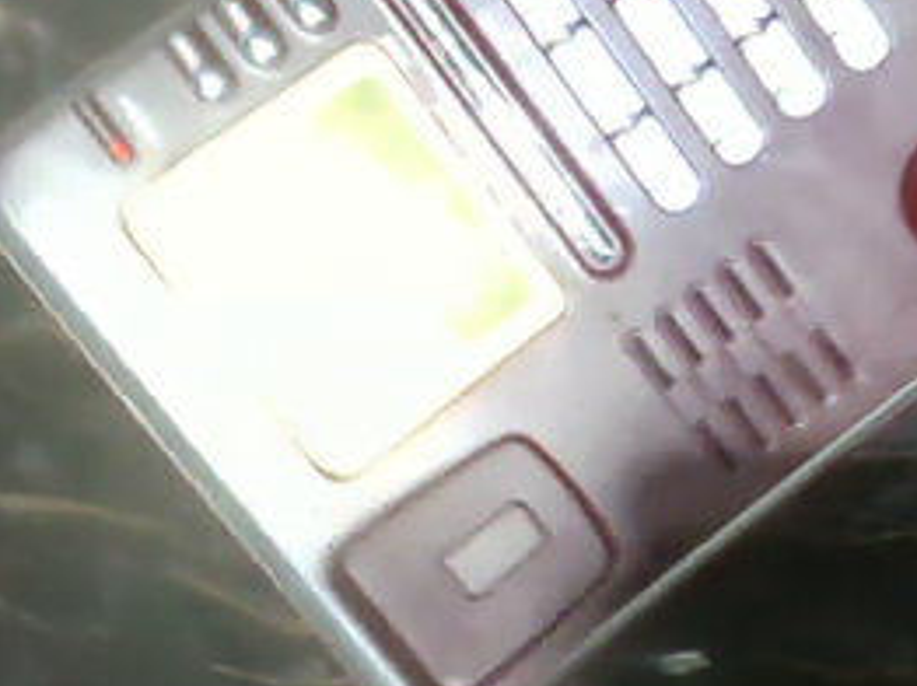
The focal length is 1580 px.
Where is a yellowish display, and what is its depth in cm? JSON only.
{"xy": [323, 232], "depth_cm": 35.0}
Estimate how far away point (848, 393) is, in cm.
37.4
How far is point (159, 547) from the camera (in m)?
0.43
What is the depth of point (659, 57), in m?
0.36
